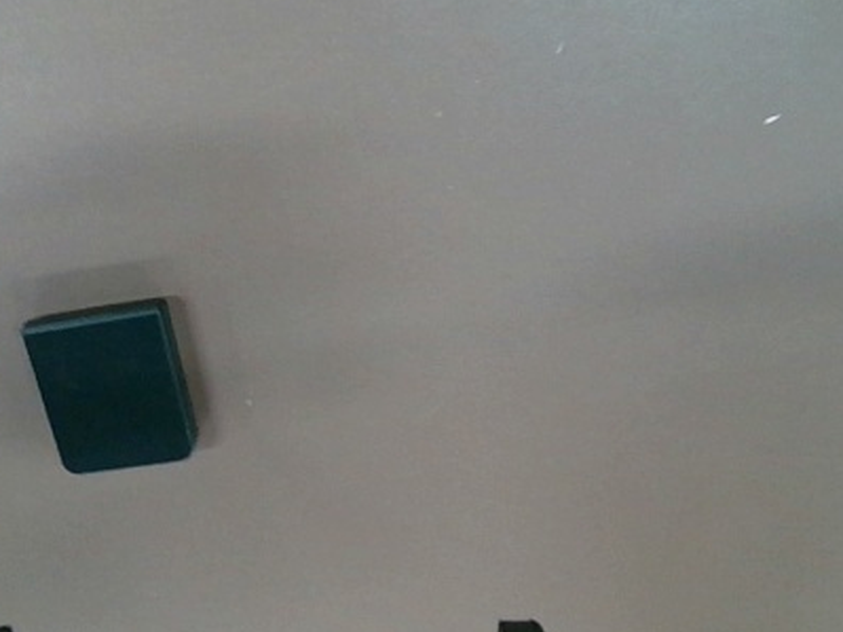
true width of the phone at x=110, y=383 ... 73 mm.
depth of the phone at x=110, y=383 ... 404 mm.
